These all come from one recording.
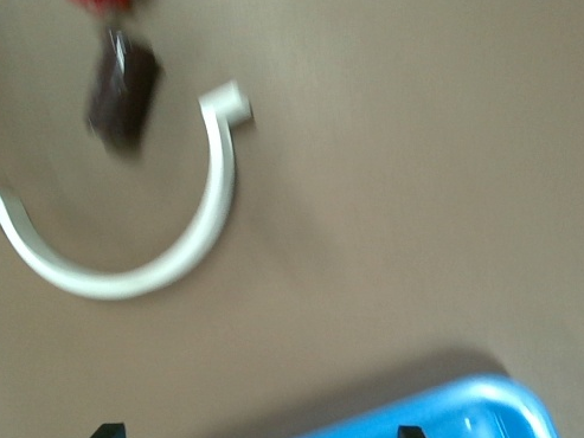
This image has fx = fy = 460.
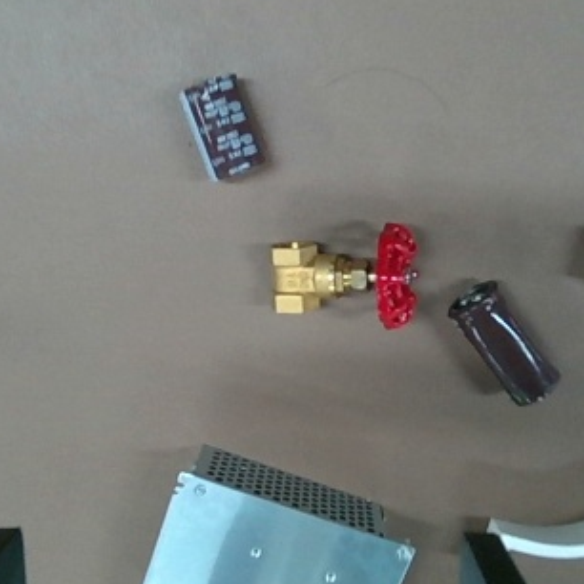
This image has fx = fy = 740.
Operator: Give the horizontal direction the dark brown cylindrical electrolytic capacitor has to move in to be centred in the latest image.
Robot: left
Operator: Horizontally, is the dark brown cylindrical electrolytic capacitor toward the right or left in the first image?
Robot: left
